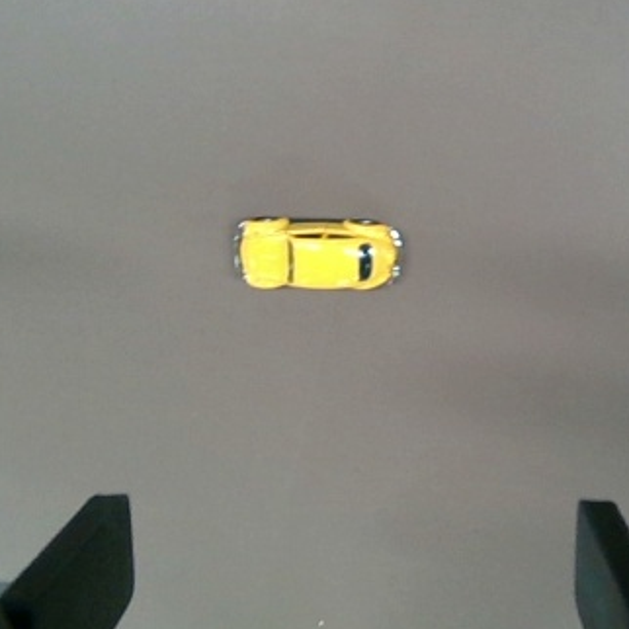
Operator: How long is the yellow beetle car?
Robot: about 0.112 meters
